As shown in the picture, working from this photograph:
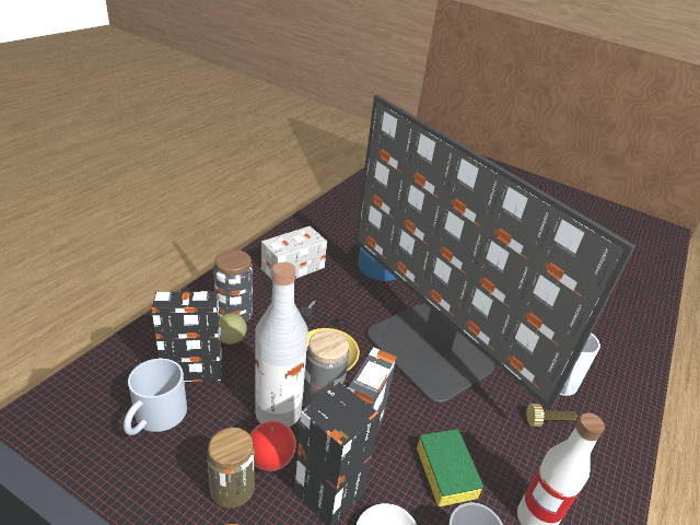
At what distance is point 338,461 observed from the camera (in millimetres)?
675

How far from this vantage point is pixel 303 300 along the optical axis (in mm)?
1146

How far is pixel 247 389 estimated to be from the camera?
37.37 inches

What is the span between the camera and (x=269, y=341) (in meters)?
0.78

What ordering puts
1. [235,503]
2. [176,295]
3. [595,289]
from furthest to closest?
[176,295] > [235,503] > [595,289]

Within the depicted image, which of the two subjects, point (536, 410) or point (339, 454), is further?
point (536, 410)

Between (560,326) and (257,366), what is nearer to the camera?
(560,326)

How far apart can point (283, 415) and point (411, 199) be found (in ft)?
1.39

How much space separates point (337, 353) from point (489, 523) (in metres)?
0.32

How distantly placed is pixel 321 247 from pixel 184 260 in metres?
1.58

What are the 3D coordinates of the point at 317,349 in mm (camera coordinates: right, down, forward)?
(-49, 133, 835)

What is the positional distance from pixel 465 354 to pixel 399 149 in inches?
16.33

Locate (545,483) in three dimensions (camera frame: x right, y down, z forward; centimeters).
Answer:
(26.6, 30.3, 72.8)

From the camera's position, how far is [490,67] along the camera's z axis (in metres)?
1.67

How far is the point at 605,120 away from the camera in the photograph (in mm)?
1559

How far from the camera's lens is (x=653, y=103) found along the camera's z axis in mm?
1469

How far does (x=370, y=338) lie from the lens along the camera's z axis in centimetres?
106.4
